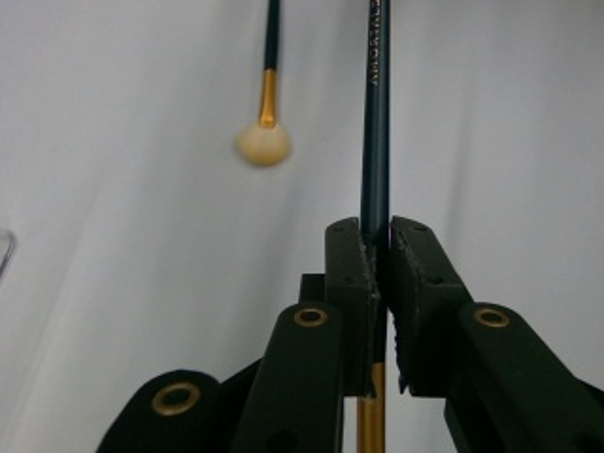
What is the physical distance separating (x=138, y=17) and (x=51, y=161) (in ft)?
0.33

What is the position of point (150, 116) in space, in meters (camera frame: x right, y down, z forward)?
(-0.084, -0.061, 0.236)

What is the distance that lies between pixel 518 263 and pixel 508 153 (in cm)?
5.9

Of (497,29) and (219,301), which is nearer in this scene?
(219,301)

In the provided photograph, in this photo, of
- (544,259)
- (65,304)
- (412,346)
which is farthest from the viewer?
(65,304)

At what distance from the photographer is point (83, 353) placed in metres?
0.20

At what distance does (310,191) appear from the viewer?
8.44 inches

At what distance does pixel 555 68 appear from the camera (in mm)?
218

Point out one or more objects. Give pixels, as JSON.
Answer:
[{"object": "brush", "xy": [374, 114]}]

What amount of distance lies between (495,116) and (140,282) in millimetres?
205

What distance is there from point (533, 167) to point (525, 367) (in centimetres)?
18.3

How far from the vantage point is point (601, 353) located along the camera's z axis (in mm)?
177

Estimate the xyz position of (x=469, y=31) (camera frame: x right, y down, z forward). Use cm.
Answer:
(9.8, -11.4, 23.1)

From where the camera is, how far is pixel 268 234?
8.29 inches

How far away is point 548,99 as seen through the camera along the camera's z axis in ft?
0.70

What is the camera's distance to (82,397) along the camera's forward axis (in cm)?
19.9

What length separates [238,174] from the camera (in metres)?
0.22

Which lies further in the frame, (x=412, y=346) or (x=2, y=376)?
(x=2, y=376)
